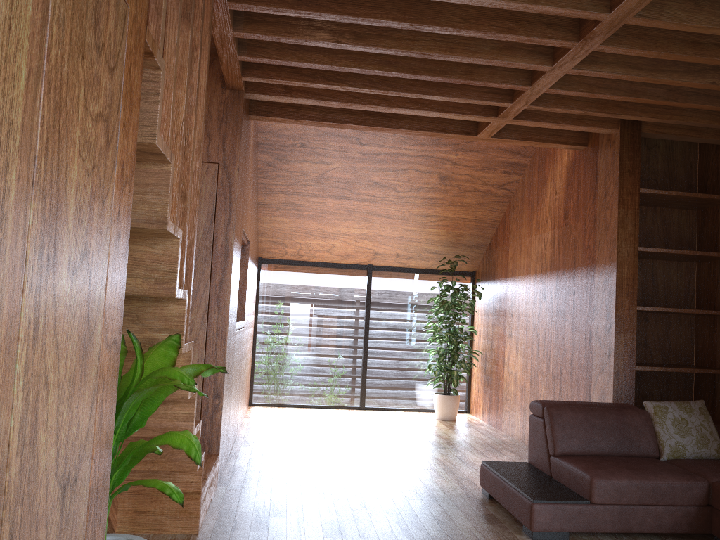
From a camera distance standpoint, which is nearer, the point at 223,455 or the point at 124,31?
the point at 124,31

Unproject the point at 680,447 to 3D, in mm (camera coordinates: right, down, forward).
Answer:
(1714, 962, 3446)

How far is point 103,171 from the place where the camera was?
107 cm

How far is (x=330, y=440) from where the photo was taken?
4.97 metres

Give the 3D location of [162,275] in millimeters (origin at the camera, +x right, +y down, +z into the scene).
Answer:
(-614, 5, 1838)

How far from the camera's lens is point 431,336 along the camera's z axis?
20.8 ft

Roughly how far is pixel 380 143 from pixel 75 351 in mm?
4527

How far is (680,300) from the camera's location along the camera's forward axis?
4449mm

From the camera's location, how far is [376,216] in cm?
610

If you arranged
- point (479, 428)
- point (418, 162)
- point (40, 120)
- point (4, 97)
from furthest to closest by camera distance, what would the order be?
point (479, 428), point (418, 162), point (40, 120), point (4, 97)

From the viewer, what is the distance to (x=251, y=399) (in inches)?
256

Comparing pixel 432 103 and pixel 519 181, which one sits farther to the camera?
pixel 519 181

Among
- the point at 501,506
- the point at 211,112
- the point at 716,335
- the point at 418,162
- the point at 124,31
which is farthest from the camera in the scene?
the point at 418,162

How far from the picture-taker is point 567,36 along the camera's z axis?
9.26 feet

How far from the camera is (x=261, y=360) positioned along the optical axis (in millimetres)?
6580

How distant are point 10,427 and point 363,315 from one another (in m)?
6.00

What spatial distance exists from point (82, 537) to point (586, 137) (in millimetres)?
4193

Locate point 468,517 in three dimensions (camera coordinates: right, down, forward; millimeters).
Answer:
(506, 1257, 3208)

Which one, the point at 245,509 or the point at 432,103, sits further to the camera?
the point at 432,103

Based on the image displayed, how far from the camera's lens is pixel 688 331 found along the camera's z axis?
444cm

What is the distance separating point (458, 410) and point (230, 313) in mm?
3317

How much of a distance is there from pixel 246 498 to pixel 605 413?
6.71ft

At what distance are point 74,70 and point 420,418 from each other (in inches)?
228
